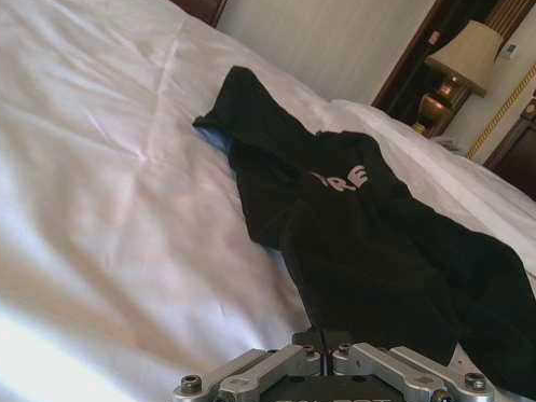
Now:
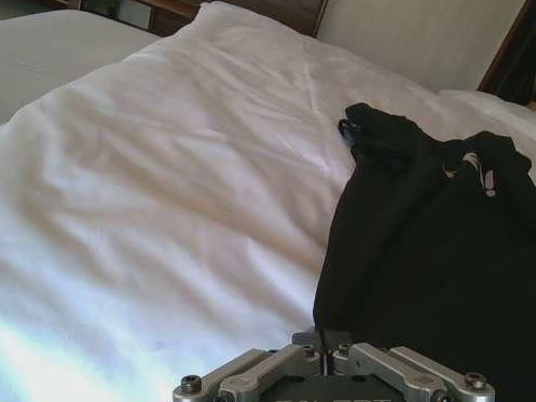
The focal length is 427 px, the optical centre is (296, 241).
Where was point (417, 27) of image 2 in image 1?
[320, 35]
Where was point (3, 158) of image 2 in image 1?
out of view
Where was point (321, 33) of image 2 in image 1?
[222, 24]
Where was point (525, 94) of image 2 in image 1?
[412, 115]
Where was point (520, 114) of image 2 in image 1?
[402, 132]
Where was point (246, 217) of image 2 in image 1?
out of view
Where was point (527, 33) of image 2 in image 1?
[417, 60]
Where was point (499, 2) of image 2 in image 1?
[395, 26]
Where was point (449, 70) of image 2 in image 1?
[346, 82]
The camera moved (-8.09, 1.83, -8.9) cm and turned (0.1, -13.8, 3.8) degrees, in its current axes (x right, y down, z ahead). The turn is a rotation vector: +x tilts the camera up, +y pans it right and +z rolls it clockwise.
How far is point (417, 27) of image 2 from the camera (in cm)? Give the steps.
Same point in image 1: (320, 35)
Lens distortion: small
Corrected for the turn = (320, 35) rotated by (-0.1, 13.8, -3.8) degrees = (412, 23)
Parallax in x = 412 − 417 = -5 px, too small to triangulate
Depth by eye ≈ 349.6 cm
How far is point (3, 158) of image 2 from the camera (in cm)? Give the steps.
Same point in image 1: out of view, so can't triangulate
Depth by eye ≈ 30.1 cm
